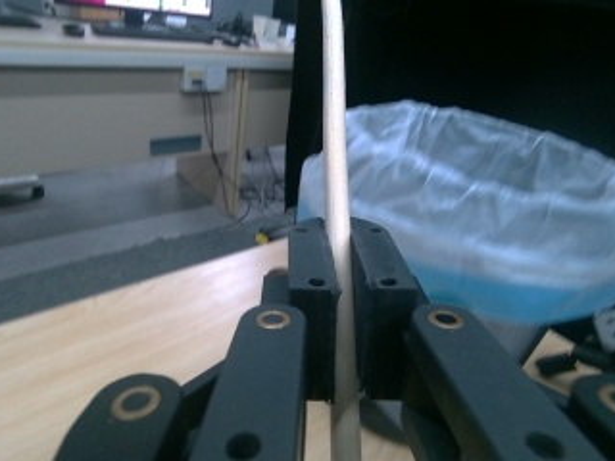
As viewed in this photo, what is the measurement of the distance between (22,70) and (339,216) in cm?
143.4

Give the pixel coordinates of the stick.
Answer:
(333, 135)

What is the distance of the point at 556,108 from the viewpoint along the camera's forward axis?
1.119 meters

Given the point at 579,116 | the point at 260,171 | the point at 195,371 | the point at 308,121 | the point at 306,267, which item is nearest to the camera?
the point at 306,267

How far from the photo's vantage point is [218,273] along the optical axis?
1.921ft

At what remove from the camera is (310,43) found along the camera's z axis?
4.647 ft

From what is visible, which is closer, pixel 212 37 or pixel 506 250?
pixel 506 250

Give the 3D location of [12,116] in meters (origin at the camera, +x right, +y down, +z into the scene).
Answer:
(-0.885, -0.343, 1.210)

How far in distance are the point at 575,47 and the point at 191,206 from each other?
1553 mm

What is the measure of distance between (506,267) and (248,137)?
5.411 feet

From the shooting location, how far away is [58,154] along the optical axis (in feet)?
4.414

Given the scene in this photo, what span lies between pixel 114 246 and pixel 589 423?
1.699 m

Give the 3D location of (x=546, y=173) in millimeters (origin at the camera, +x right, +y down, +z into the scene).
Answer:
(230, -55, 408)

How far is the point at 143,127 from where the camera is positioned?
1484 millimetres

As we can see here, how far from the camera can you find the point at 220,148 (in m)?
1.736

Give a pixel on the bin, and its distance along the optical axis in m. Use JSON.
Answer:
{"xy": [500, 206], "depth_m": 0.250}

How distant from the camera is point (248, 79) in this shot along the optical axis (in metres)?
1.655

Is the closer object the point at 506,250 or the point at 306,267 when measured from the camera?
the point at 306,267

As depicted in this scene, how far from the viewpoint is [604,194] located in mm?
338
